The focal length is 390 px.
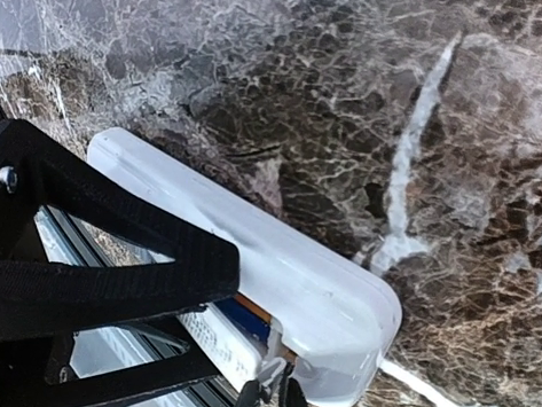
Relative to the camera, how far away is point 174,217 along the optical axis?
9.8cm

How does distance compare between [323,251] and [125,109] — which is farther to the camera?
[125,109]

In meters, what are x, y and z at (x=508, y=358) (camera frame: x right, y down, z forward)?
(0.057, 0.037, 0.077)

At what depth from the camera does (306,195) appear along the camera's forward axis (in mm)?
102

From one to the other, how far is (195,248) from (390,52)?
2.46 inches

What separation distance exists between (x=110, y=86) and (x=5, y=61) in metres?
0.206

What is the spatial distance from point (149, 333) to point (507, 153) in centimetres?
11.7

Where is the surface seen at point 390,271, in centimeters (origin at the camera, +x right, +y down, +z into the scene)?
(2.9, 1.7, 9.3)

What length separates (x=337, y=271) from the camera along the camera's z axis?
0.091 m

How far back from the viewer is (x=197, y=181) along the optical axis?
0.385 feet

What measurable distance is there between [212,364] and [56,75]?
6.83 inches

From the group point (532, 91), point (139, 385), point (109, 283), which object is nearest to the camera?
point (532, 91)

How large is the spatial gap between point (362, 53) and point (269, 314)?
0.066m

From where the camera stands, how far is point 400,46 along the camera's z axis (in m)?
0.070

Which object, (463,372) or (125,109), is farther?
(125,109)

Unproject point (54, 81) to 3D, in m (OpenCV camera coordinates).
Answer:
(-0.123, -0.069, 0.193)

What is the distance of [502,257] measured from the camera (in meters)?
0.072

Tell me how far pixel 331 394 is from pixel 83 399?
0.239 ft

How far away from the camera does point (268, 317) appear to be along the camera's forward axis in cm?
9.8

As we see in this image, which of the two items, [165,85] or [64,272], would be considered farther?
[165,85]

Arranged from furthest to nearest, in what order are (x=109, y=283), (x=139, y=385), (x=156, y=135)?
(x=156, y=135) → (x=139, y=385) → (x=109, y=283)

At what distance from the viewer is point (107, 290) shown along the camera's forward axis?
0.075 meters

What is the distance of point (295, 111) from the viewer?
94 millimetres
